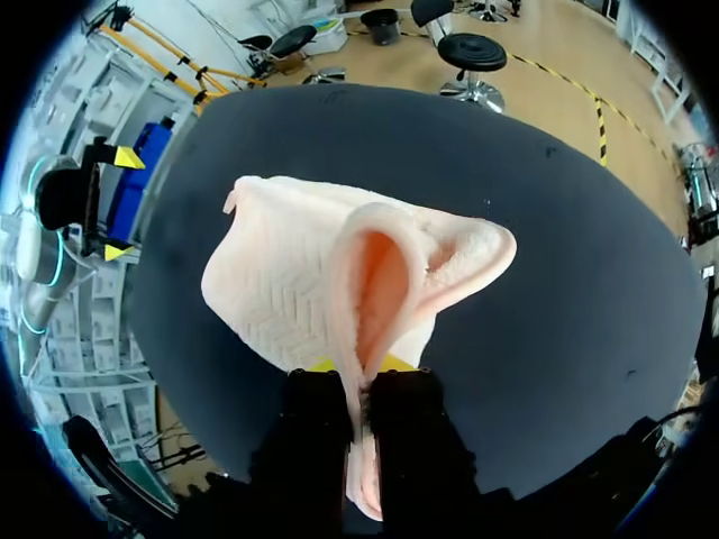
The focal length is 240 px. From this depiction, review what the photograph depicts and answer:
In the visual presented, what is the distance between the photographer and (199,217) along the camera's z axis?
0.322m

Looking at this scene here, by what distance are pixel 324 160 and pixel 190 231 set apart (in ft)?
0.896

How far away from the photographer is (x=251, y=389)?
0.810 ft

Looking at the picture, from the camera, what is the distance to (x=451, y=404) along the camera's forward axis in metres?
0.177

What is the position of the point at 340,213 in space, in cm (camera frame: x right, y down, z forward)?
(-1.9, -4.1, 18.4)

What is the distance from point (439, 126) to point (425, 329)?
207 millimetres

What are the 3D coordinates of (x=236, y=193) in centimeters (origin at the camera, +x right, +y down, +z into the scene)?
(-13.8, -7.8, 21.9)

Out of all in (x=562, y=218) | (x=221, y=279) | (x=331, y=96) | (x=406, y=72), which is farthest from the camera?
(x=406, y=72)

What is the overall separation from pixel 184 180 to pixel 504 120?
1.843 feet

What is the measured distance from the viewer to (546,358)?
0.155 meters

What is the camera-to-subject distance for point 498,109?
88.4 cm

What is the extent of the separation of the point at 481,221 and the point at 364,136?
0.158m

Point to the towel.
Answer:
[378,280]

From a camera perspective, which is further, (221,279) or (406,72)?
(406,72)

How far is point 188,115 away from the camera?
1.091 meters

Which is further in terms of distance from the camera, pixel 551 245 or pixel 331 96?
pixel 331 96

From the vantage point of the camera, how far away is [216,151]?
1.108ft

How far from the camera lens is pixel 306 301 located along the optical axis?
0.609 feet
